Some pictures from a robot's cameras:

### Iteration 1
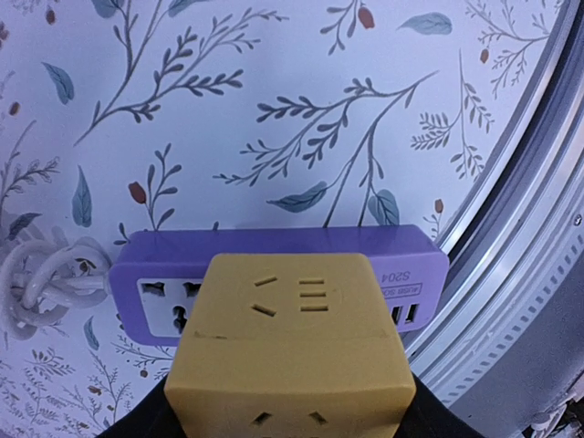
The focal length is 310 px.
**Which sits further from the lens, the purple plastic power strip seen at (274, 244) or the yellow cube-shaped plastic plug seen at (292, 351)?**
the purple plastic power strip


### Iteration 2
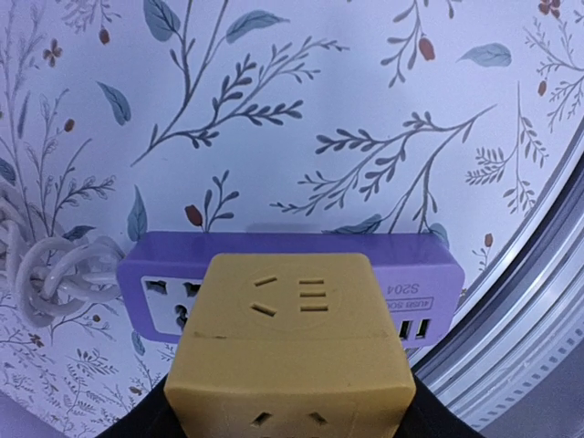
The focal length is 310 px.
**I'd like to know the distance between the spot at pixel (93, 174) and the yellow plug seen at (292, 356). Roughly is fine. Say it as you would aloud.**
one hundred thirty-seven millimetres

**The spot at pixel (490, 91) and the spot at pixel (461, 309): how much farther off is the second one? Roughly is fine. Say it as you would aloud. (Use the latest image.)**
forty-nine millimetres

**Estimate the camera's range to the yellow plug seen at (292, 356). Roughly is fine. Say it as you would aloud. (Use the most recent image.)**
sixty-eight millimetres

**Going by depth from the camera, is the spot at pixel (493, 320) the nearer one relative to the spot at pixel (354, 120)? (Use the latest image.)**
no

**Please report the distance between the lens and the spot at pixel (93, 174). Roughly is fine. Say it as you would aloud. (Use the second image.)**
one hundred forty millimetres

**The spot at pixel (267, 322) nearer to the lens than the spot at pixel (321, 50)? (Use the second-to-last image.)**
yes

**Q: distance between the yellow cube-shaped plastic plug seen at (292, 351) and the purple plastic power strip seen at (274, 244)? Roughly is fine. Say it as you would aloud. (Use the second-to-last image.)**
seventy-three millimetres

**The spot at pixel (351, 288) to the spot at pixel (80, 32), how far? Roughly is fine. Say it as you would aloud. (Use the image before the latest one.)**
one hundred fifty-five millimetres

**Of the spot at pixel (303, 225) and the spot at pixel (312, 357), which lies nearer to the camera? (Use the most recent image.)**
the spot at pixel (312, 357)

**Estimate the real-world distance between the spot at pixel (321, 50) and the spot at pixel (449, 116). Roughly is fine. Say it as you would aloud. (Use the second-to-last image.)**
seventy-four millimetres

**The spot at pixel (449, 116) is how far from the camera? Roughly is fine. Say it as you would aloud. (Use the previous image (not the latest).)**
one hundred forty millimetres

